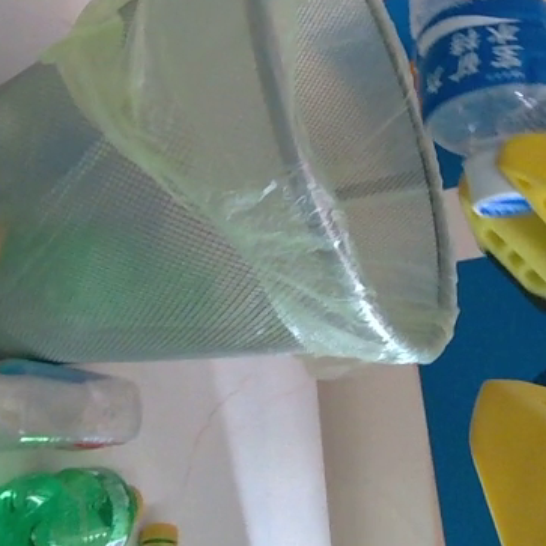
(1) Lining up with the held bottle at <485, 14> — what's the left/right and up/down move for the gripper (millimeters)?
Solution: 117 millimetres to the right, 32 millimetres up
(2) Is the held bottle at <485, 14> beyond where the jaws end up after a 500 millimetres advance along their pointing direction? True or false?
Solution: False
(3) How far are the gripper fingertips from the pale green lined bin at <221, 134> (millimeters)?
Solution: 146 millimetres
